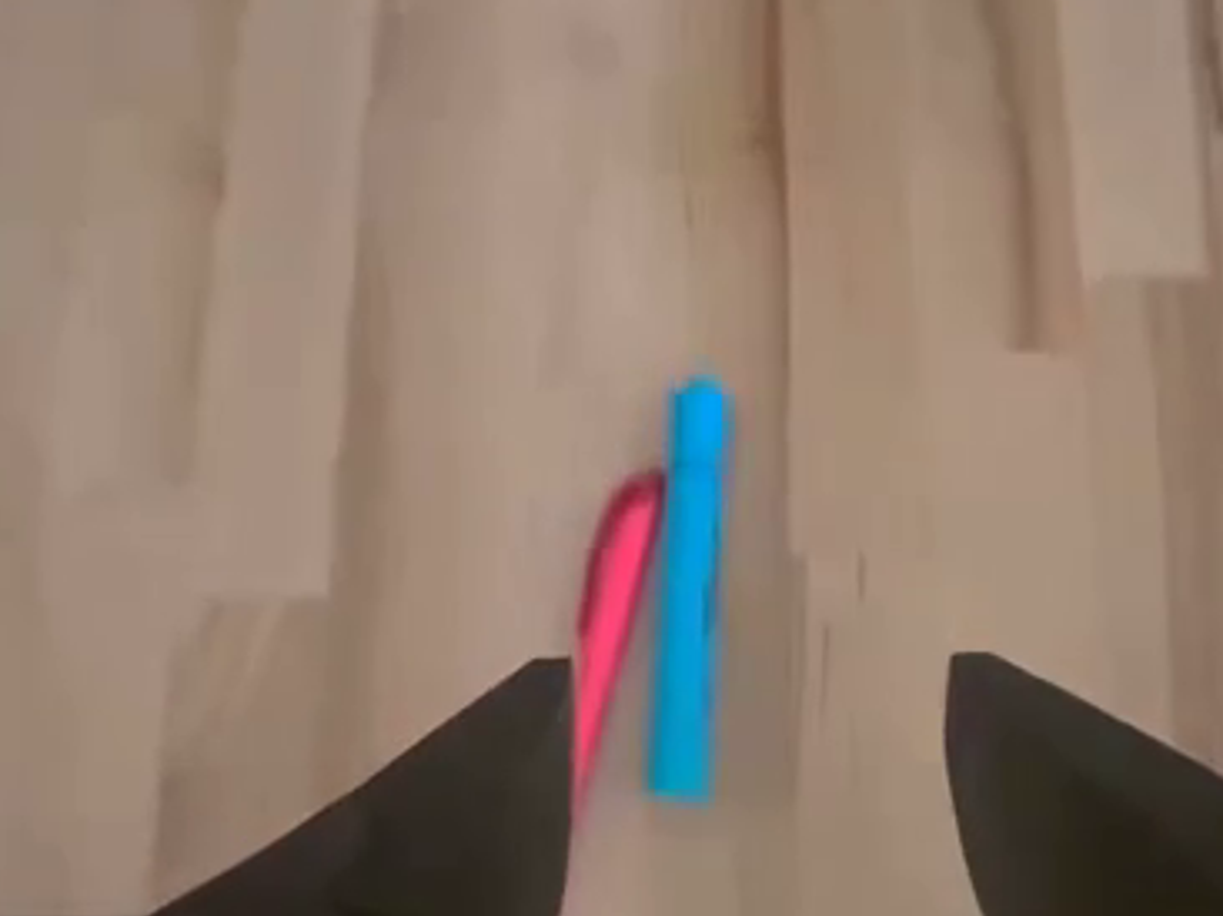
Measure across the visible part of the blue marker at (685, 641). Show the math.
Physical size ≈ 12.2 cm
Endpoints: (678, 796), (698, 379)
Size in pixels = √((698 - 678)² + (796 - 379)²) = 417 px
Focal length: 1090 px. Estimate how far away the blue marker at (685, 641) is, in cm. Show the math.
Depth = focal length · physical size / size in pixels = 1090 · 12.2 / 417 = 31.9 cm
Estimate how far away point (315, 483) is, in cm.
33.5
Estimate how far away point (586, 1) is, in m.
0.370
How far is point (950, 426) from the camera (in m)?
0.335
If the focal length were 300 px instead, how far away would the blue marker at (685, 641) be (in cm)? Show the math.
Depth = focal length · physical size / size in pixels = 300 · 12.2 / 417 = 8.8 cm
